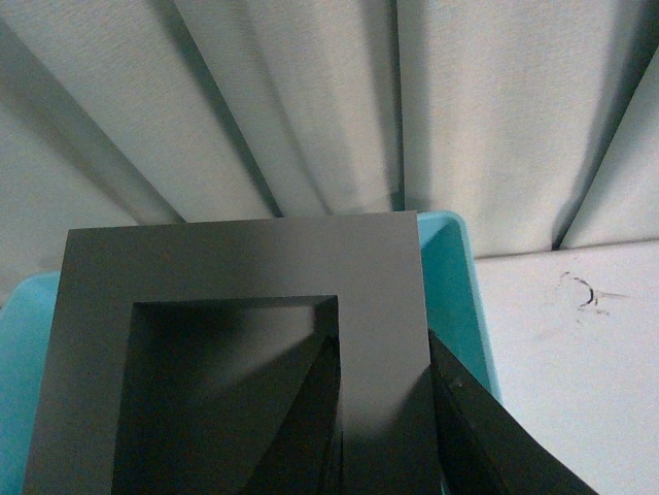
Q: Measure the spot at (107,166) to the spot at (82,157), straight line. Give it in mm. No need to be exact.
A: 16 millimeters
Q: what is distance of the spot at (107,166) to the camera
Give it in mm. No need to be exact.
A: 272 millimeters
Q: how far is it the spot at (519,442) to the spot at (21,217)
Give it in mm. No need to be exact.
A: 349 millimeters
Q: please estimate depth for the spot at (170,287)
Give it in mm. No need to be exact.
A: 94 millimeters
